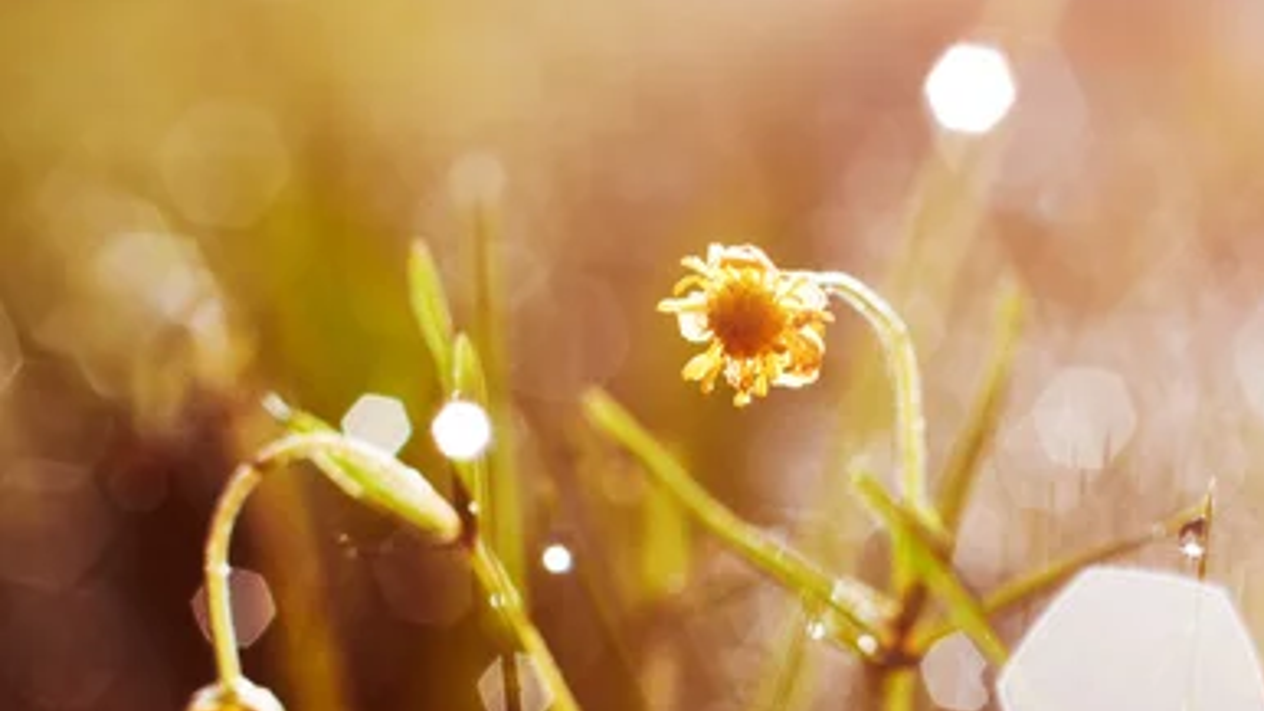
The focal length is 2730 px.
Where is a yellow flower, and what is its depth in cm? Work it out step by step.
Pixel: (748, 322)
Edge pixels: (682, 267), (817, 371)
Span in pixels = √((817 − 682)² + (371 − 267)²) = 170 px
Real span ≈ 1.0 cm
Distance from the camera = focal length × real span / span in pixels = 2730 × 1.0 / 170 = 16.1 cm
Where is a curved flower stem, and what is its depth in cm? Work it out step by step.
Pixel: (348, 476)
Edge pixels: (204, 581), (401, 463)
Span in pixels = √((401 − 204)² + (581 − 463)²) = 230 px
Real span ≈ 1.3 cm
Distance from the camera = focal length × real span / span in pixels = 2730 × 1.3 / 230 = 15.4 cm
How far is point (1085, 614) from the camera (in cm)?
20.2
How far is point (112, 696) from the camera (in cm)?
21.6
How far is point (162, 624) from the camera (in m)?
0.226
